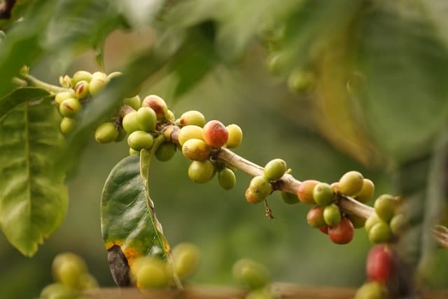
farther item, the spot at pixel (11,232) vs the coffee cherry seen at (250,274) ... The spot at pixel (11,232)
the green leaf seen at (130,215) distance to camera ... 51.1cm
true distance the green leaf seen at (130,215) to the green coffee cherry seen at (196,149) ... 5.6cm
farther target (the green coffee cherry seen at (196,149), the spot at pixel (390,101)) ... The green coffee cherry seen at (196,149)
distance from camera to the spot at pixel (425,249) ... 34.3cm
the spot at pixel (446,110) camera depth ... 32.2cm
